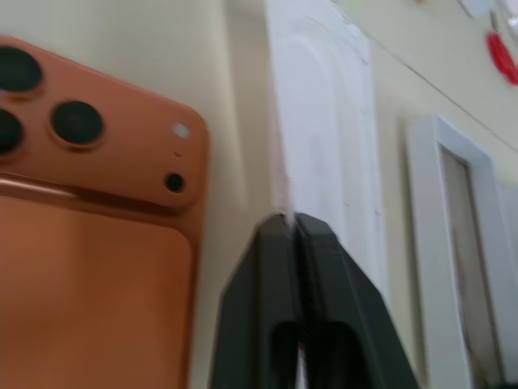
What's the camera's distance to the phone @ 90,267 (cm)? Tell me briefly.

Roughly 9.2 cm from the viewpoint.

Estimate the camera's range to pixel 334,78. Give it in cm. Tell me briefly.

16.4 cm, roughly.

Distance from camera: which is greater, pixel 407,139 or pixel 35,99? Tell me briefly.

Pixel 407,139 is the more distant one.

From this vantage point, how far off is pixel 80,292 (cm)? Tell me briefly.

Somewhere near 8.9 cm.

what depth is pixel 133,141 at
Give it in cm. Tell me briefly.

10.7 cm.

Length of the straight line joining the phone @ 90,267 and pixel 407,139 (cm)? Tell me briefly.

Estimated: 24.3 cm.

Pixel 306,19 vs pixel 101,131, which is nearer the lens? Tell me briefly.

I'd say pixel 101,131.

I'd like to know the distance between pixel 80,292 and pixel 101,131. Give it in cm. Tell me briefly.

approx 5.0 cm

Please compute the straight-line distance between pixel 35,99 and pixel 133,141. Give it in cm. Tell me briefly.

I'd say 2.9 cm.

